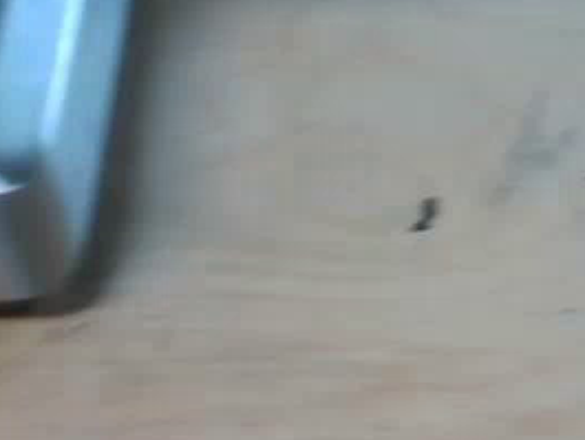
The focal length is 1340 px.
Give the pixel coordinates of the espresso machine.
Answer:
(43, 32)

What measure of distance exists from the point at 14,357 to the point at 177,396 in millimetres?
50

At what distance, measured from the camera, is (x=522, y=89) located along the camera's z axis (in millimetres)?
429

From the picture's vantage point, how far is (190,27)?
465 mm

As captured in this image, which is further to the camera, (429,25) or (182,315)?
(429,25)

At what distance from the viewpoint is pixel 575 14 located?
446mm

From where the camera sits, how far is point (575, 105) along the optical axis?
422 millimetres

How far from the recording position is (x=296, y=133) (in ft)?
1.410

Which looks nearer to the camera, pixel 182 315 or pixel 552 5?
pixel 182 315

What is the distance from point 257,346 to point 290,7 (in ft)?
0.445

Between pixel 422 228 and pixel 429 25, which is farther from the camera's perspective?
pixel 429 25

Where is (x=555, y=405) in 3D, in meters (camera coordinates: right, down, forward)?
(0.071, 0.050, 0.358)

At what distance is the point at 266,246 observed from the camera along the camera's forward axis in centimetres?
40.4

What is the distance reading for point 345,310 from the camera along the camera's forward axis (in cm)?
38.6

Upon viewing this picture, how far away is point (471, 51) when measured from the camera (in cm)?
44.2

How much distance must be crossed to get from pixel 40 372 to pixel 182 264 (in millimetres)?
51

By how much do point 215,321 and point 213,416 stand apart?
0.031 m

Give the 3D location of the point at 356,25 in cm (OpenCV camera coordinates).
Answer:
(2.2, -6.5, 45.6)
